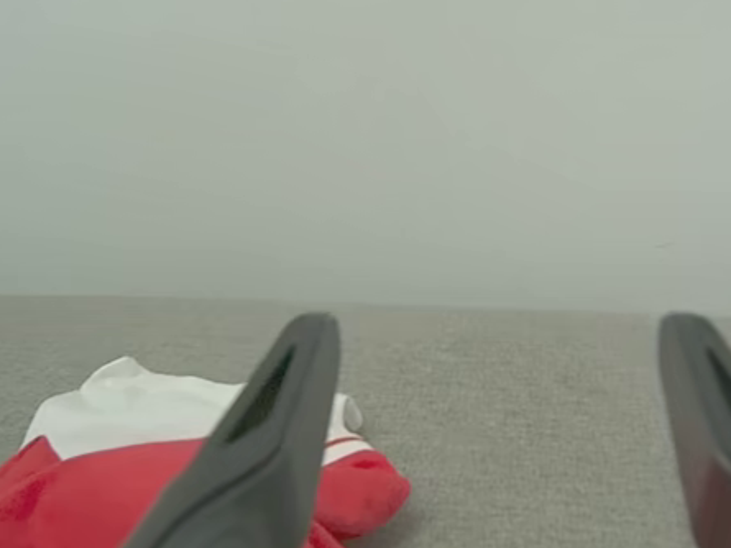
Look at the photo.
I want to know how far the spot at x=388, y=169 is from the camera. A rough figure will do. Along the camera's viewing axis, the spot at x=388, y=169 is 0.62 m out.
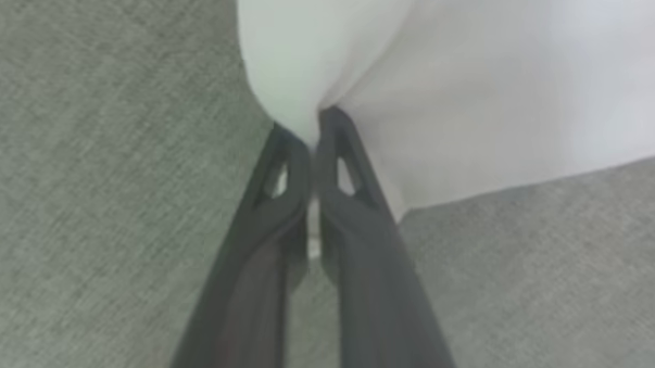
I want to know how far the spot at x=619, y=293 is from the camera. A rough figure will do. Along the camera's viewing axis, the spot at x=619, y=293 is 0.13 m out.
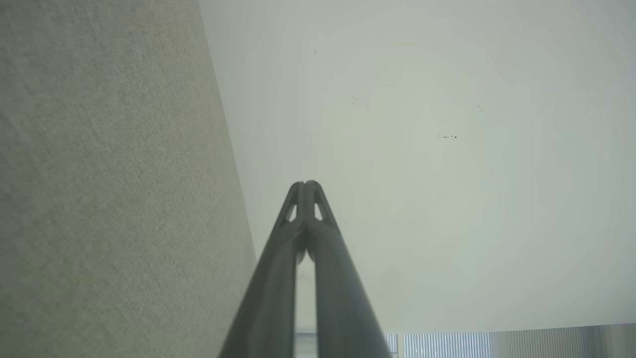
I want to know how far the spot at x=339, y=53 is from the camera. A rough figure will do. Along the camera's viewing axis, the spot at x=339, y=53 is 0.51 m out.
